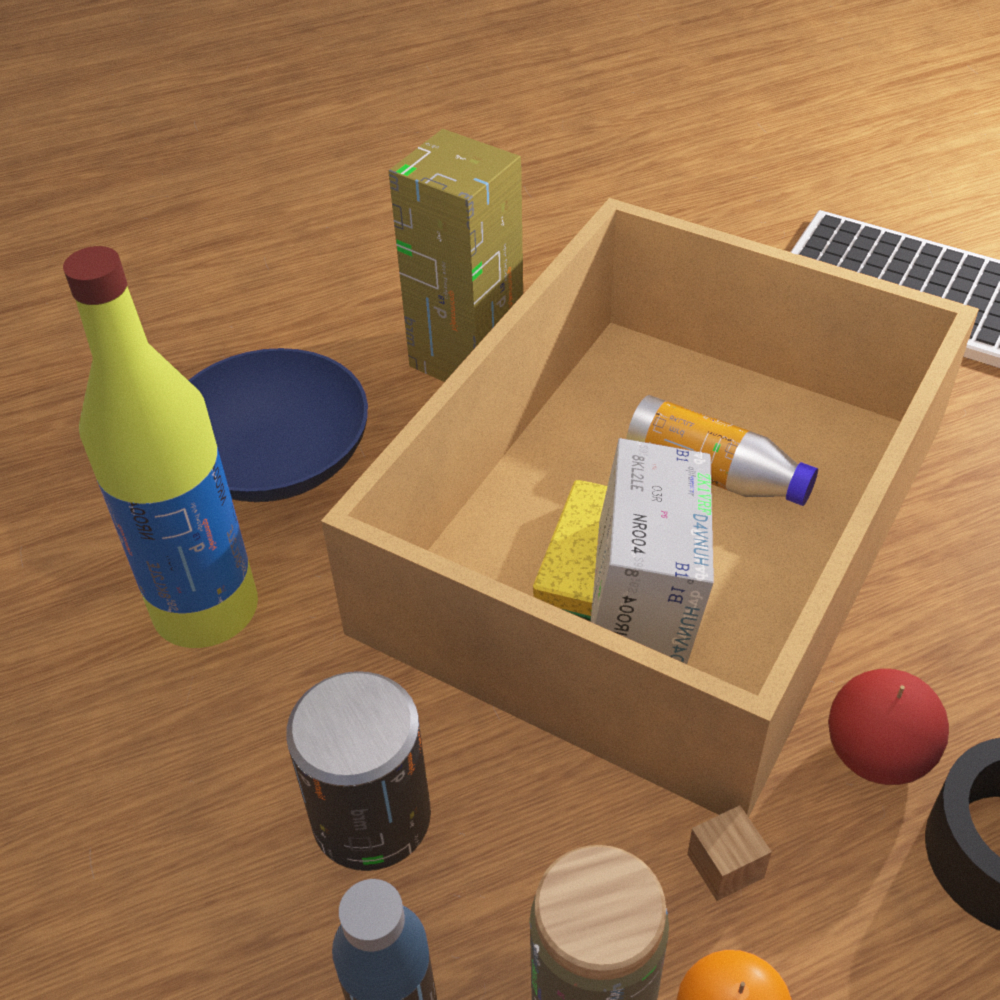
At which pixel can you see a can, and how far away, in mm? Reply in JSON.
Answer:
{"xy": [361, 769], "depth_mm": 673}

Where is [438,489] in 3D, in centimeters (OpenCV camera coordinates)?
(-4.4, -0.8, 89.3)

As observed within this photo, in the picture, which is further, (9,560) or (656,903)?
(9,560)

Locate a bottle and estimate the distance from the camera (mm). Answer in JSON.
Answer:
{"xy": [728, 448], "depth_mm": 916}

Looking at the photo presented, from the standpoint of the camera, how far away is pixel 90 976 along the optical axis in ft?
2.335

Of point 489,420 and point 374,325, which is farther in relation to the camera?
point 374,325

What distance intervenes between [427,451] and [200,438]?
167mm

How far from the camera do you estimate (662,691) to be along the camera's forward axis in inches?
27.94

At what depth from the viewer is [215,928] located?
0.729 meters

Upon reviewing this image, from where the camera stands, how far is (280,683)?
84.4 centimetres

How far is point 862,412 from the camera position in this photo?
100.2 cm

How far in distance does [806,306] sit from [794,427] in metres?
0.096

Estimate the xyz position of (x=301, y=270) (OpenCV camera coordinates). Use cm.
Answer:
(-18.4, -21.3, 115.4)

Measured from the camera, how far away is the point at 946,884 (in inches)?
28.65

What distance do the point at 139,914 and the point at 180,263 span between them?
641 millimetres

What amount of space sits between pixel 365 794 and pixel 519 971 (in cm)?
13.9

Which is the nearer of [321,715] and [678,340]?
[321,715]

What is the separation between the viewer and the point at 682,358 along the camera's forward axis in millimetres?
1052

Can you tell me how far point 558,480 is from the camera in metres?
0.960
